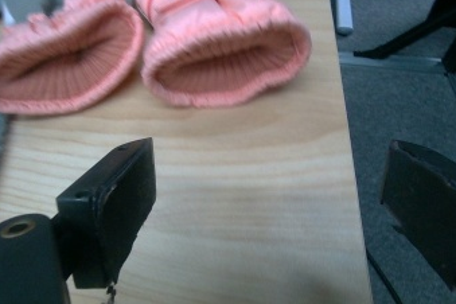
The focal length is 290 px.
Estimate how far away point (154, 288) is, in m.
0.124
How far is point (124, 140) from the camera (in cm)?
17.6
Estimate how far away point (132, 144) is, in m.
0.090
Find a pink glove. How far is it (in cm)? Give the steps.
Position in the image: (228, 49)
Endpoints: (147, 43), (310, 43)
Span in pixels = 310 - 147 = 163 px
True span ≈ 9.2 cm
Distance from the camera = focal length × true span / span in pixels = 290 × 9.2 / 163 = 16.4 cm
